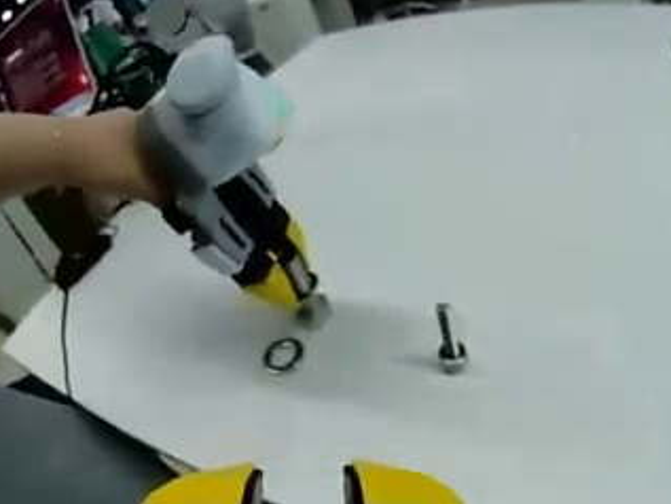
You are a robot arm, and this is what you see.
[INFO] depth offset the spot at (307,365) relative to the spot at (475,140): -7 in
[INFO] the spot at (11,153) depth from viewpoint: 9 in
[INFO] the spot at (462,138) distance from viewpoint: 21 in
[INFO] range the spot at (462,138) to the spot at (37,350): 24 in
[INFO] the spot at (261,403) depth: 13 in
